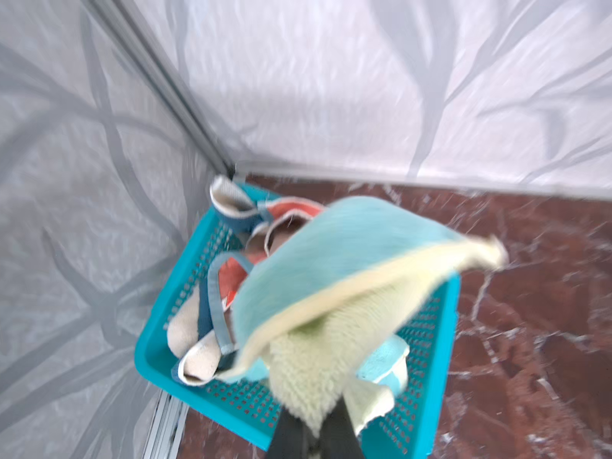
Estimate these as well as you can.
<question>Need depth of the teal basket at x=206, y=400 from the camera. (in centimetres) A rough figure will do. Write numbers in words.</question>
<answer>thirty centimetres</answer>
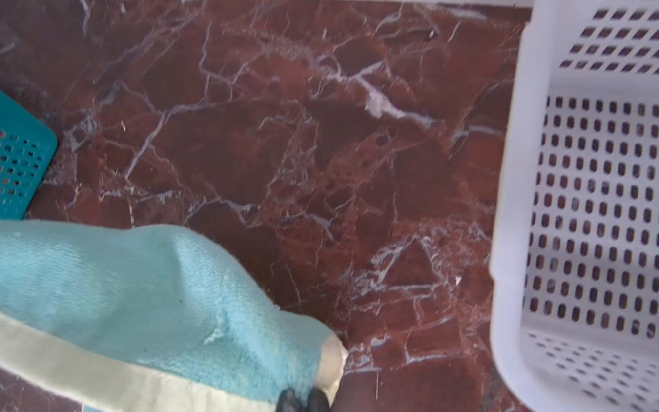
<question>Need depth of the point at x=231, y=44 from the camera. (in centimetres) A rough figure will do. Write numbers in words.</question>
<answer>thirty-six centimetres</answer>
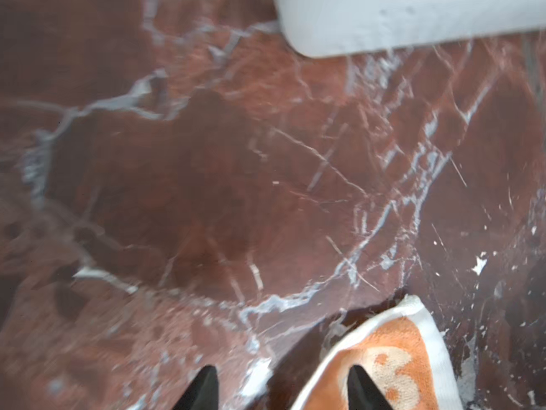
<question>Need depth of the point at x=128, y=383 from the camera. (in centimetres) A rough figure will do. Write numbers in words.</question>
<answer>fourteen centimetres</answer>
